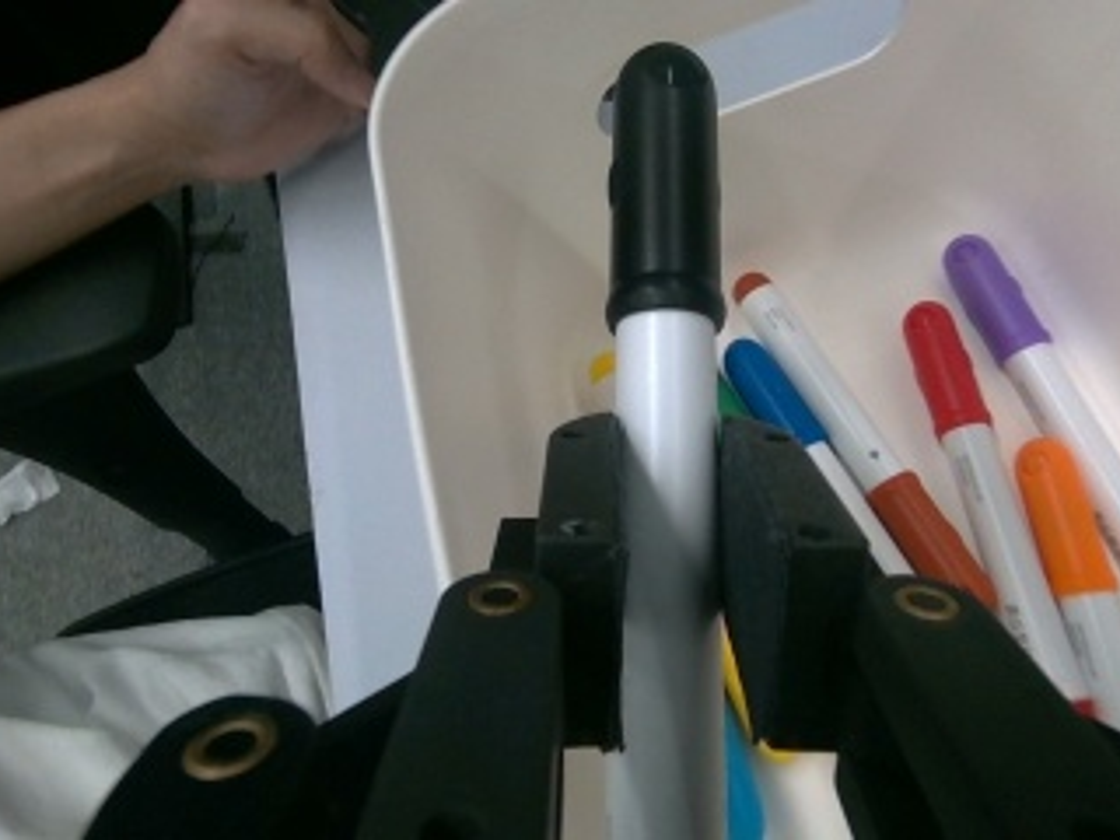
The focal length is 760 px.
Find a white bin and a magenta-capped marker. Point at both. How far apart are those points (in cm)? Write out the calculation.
White bin: at (1100, 131), depth ≈ 20.4 cm
Magenta-capped marker: at (985, 288), depth ≈ 24.6 cm
Offset across the image ≈ 3.7 cm
Depth offset = 24.6 - 20.4 = 4.2 cm
Straight-line distance = √(offset across the image² + depth offset²) = √(3.7² + 4.2²) = 5.6 cm
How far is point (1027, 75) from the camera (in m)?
0.208
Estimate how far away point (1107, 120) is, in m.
0.200
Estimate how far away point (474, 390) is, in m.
0.158
